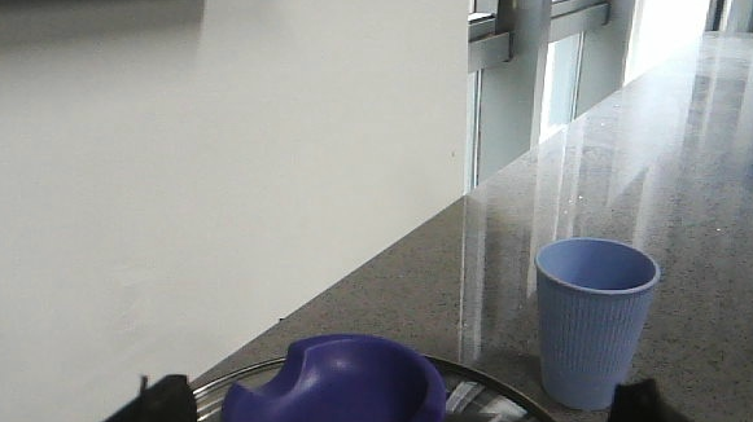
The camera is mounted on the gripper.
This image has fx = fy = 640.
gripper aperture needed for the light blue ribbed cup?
7.1cm
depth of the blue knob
18.3cm
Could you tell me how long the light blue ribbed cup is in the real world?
12.6cm
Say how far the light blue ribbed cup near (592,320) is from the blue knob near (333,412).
28.4cm
